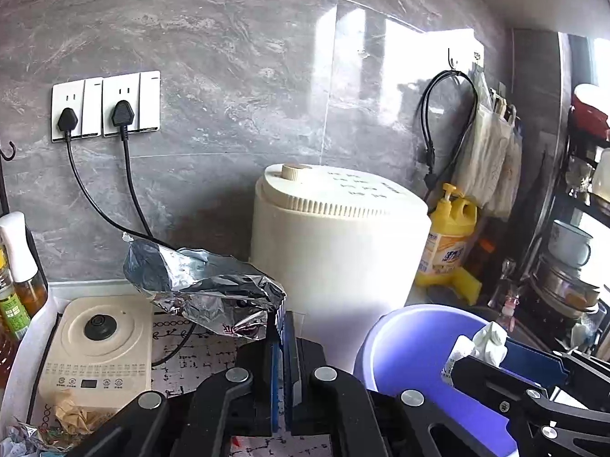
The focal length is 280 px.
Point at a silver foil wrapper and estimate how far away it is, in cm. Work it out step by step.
Position in the image: (222, 294)
Edges: (187, 318), (214, 253)
Span in the image = sqrt((214 - 187)^2 + (318 - 253)^2) = 70 px
Actual span: about 3.2 cm
Distance = focal length * actual span / span in the image = 280 * 3.2 / 70 = 12.8 cm
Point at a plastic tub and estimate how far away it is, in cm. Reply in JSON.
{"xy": [404, 353], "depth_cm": 27.2}
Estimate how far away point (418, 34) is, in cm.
37.0
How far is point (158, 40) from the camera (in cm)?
28.6
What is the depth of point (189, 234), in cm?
44.2
